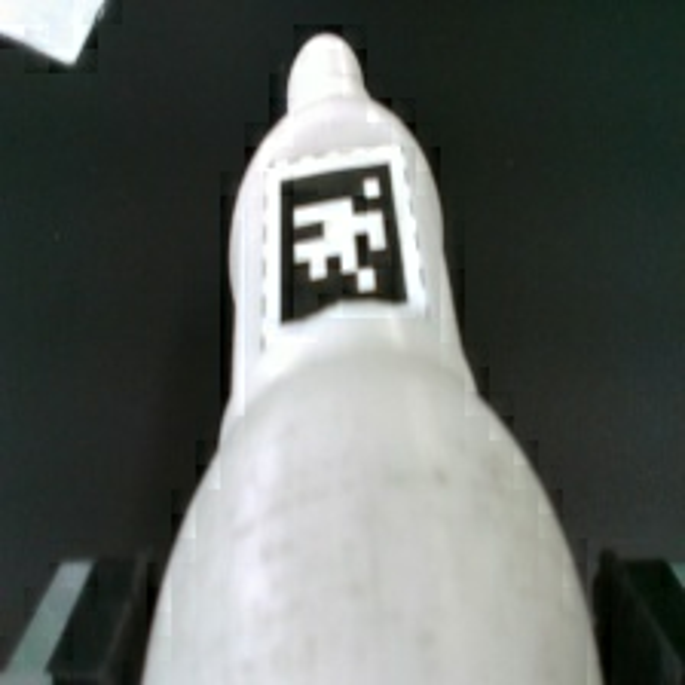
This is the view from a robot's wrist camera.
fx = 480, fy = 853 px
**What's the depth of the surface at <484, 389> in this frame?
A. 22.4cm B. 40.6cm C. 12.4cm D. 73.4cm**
C. 12.4cm

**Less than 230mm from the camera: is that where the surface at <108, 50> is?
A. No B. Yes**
B. Yes

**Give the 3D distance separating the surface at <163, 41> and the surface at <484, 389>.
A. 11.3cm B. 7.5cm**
A. 11.3cm

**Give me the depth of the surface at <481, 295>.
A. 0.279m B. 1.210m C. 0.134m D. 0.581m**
C. 0.134m

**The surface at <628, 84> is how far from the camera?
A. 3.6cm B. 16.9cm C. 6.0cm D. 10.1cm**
B. 16.9cm

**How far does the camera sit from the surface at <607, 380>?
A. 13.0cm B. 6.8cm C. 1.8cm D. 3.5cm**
A. 13.0cm

